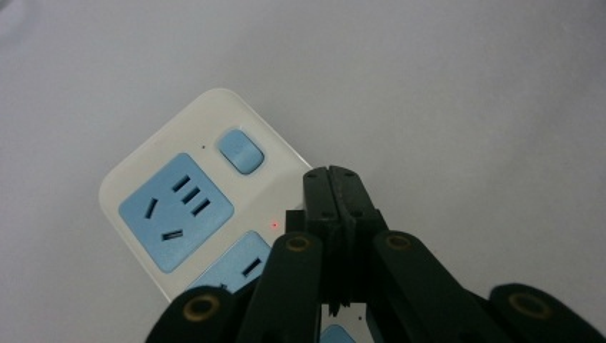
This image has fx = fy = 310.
Would you mind estimating how wide the blue switch at (239, 149) is? Measure in centimetres. Roughly is fine. Use a full sentence.
Answer:
The blue switch at (239, 149) measures 1 centimeter across.
Can you estimate how long the blue switch at (239, 149) is? Measure in centimetres. Roughly is fine. Use a full sentence.
Answer:
The estimate for the length of the blue switch at (239, 149) is 2 centimeters.
what depth is the blue switch at (239, 149) at
Measure in centimetres. Roughly is fine. Use a full sentence.
Answer:
The range from the camera to the blue switch at (239, 149) is 12 centimeters.
